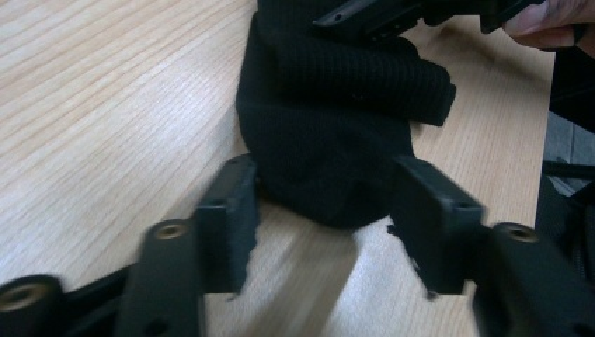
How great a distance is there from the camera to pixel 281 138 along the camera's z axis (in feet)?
0.35

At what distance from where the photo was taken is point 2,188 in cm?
8.8

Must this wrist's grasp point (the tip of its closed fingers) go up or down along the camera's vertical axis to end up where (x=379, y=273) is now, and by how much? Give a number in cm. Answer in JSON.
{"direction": "down", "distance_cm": 3.1}

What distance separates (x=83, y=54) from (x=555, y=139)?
66.14 inches

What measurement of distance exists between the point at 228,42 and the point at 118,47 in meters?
0.04

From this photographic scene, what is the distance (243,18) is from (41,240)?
0.406 feet

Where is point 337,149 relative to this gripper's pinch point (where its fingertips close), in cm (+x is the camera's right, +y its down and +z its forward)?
(0.6, -1.5, 0.3)

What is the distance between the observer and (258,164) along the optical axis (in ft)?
0.33

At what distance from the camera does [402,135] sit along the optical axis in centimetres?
13.9

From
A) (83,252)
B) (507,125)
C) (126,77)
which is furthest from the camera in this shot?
(507,125)

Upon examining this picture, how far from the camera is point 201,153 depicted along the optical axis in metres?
0.11

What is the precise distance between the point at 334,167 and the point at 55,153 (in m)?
0.09

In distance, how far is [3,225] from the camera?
85 mm

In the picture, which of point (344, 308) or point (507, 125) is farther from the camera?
point (507, 125)

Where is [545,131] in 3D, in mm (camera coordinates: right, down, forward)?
(153, -23, 187)

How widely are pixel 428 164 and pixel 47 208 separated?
4.47 inches

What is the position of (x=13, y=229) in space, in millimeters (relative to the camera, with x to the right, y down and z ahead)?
(-80, 17, 85)

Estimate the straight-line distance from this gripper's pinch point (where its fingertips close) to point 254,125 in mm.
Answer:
35

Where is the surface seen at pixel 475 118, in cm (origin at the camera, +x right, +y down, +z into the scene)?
(10.0, -2.8, 17.2)

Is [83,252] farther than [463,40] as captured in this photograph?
No

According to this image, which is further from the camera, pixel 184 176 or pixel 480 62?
pixel 480 62

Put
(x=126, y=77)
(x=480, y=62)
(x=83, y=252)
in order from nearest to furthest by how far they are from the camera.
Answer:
(x=83, y=252)
(x=126, y=77)
(x=480, y=62)

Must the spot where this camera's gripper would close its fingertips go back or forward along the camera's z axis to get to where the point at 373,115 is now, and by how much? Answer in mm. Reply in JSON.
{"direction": "forward", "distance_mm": 26}

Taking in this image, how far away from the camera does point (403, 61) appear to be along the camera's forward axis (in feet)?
0.42

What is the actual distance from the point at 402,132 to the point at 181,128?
0.10 metres

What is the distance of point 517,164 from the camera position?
16.4 cm

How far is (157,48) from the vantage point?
0.13m
